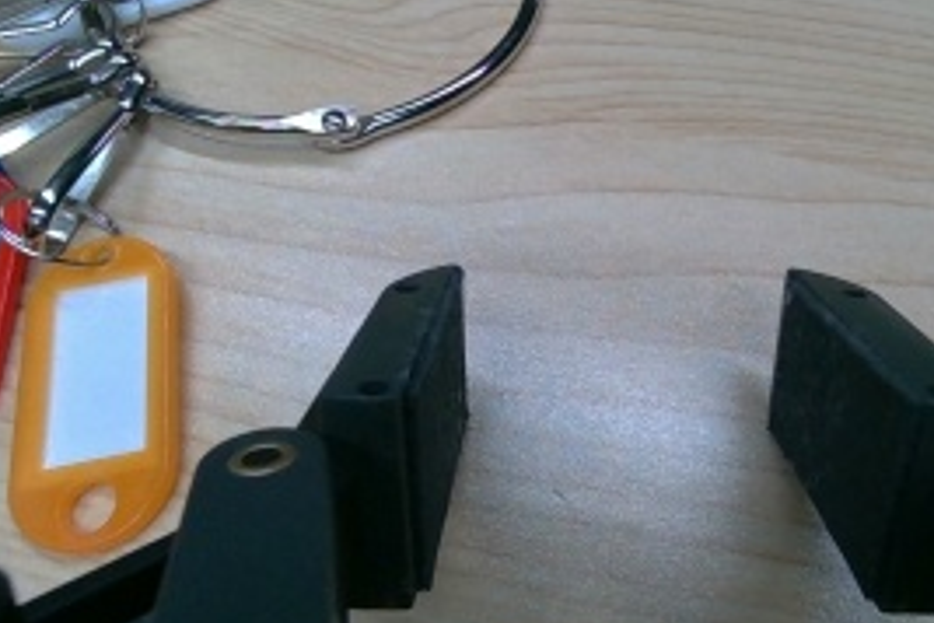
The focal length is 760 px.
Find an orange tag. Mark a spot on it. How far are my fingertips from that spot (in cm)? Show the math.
Where the fingertips would meet: at (618, 348), depth ≈ 11.2 cm
Orange tag: at (92, 470), depth ≈ 10.2 cm
Ahead = object depth - fingertip depth = 10.2 - 11.2 = -1.0 cm
Right of the fingertips ≈ -7.2 cm
Down from the fingertips ≈ 1.6 cm
Total distance = sqrt(ahead^2 + right^2 + down^2) = sqrt((-1.0)^2 + (-7.2)^2 + 1.6^2) = 7.4 cm
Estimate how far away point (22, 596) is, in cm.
9.8
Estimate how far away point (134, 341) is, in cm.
11.1
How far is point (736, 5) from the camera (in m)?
0.155
